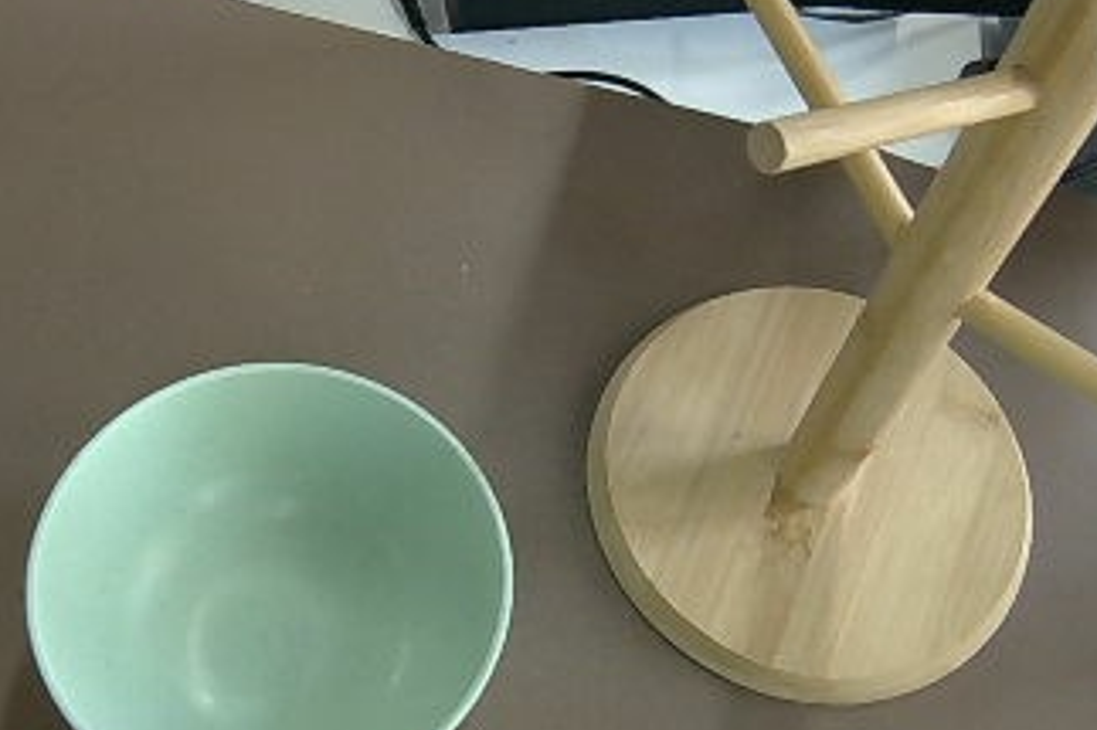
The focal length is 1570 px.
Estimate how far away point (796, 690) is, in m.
0.494
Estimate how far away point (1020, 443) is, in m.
0.551
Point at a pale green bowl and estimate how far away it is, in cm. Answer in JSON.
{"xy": [276, 555], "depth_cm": 48.6}
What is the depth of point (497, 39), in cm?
74.7
